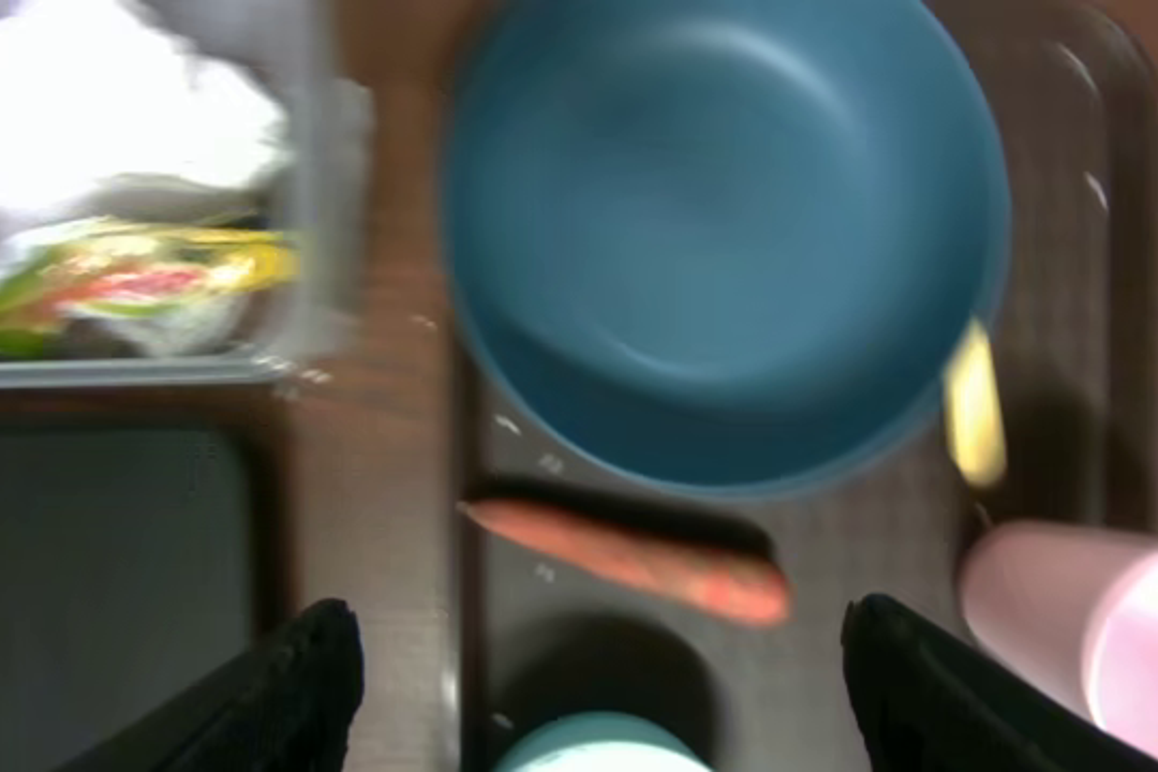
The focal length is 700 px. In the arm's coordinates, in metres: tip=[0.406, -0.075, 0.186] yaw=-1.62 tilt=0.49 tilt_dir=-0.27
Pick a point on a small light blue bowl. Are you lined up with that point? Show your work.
Small light blue bowl: at (588, 740)
Spot straight below the gripper: (538, 478)
Gap right in the picture ≈ 0.017 m
Gap up in the picture ≈ -0.088 m
Picture right, in the arm's axes = (cos(yaw), sin(yaw)) = (cos(-1.62), sin(-1.62)) = (-0.049, -0.999)
Picture up, in the arm's axes = (-sin(yaw), cos(yaw)) = (0.999, -0.049)
Move = gap right × picture right + gap up × picture up = 0.017 × (-0.049, -0.999) + (-0.088) × (0.999, -0.049) = (-0.089, -0.013) m
Goal = tip + move = (0.406, -0.075) + (-0.089, -0.013) = (0.317, -0.088) m
Distance to move = √((-0.089)² + (-0.013)²) = 0.090 m
Lined up (within 0.02 m)? 0.090 ≥ 0.02, so no
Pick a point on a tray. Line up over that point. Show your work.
Tray: at (571, 644)
Spot straight below the gripper: (538, 478)
Gap right in the picture ≈ 0.014 m
Gap up in the picture ≈ -0.067 m
Picture right, in the arm's axes = (cos(yaw), sin(yaw)) = (cos(-1.62), sin(-1.62)) = (-0.049, -0.999)
Picture up, in the arm's axes = (-sin(yaw), cos(yaw)) = (0.999, -0.049)
Move = gap right × picture right + gap up × picture up = 0.014 × (-0.049, -0.999) + (-0.067) × (0.999, -0.049) = (-0.068, -0.011) m
Goal = tip + move = (0.406, -0.075) + (-0.068, -0.011) = (0.338, -0.086) m
Distance to move = √((-0.068)² + (-0.011)²) = 0.069 m
Lined up already (within 0.02 m)? 0.069 ≥ 0.02, so no
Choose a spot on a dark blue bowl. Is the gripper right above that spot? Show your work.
Dark blue bowl: at (728, 200)
Spot straight below the gripper: (538, 478)
Gap right in the picture ≈ 0.076 m
Gap up in the picture ≈ 0.116 m
Picture right, in the arm's axes = (cos(yaw), sin(yaw)) = (cos(-1.62), sin(-1.62)) = (-0.049, -0.999)
Picture up, in the arm's axes = (-sin(yaw), cos(yaw)) = (0.999, -0.049)
Move = gap right × picture right + gap up × picture up = 0.076 × (-0.049, -0.999) + 0.116 × (0.999, -0.049) = (0.112, -0.082) m
Goal = tip + move = (0.406, -0.075) + (0.112, -0.082) = (0.518, -0.157) m
Distance to move = √(0.112² + (-0.082)²) = 0.139 m
Lined up (within 0.02 m)? 0.139 ≥ 0.02, so no
